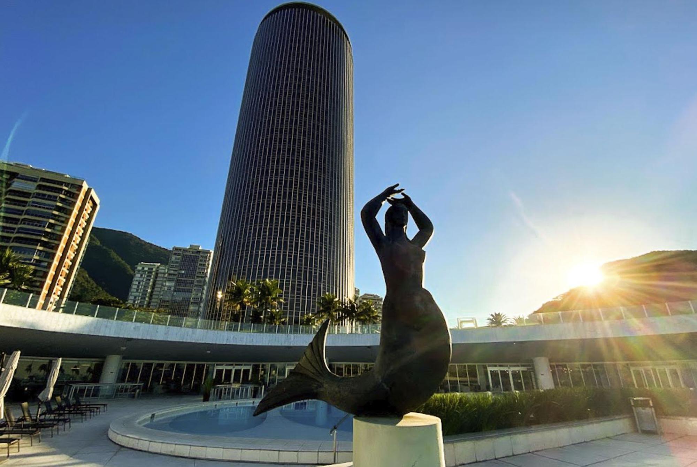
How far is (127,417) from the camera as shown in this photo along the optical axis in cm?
1294

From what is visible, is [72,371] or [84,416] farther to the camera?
[72,371]

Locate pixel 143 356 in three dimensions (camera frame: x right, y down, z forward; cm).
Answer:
(-1923, 1150, 2922)

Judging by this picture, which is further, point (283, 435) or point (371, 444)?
point (283, 435)

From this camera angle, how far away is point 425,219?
5.75 meters

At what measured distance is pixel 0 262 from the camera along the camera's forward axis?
36125 millimetres

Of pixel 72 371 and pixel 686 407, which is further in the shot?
pixel 72 371

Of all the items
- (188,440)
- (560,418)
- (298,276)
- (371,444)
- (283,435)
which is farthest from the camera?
(298,276)

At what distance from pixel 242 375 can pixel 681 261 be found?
270ft

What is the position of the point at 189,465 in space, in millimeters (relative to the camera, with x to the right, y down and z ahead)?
(-4201, 6134, 8250)

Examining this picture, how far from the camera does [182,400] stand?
24953 mm

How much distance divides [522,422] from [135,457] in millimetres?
11818

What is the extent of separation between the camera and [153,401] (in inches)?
944

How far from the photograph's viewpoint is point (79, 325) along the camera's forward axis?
697 inches

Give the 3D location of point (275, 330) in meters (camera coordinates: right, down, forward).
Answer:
(-6.17, 8.19, 26.36)

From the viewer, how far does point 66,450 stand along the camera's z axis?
31.0 feet

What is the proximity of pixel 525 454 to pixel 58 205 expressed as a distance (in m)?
103

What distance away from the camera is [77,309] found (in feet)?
58.7

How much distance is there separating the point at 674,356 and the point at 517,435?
2600 cm

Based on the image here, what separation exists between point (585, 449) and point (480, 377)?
26.2 m

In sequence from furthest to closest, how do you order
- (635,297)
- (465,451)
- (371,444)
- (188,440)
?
(635,297) > (188,440) > (465,451) > (371,444)

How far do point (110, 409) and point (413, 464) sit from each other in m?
22.7

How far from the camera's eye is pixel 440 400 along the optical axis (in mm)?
9320
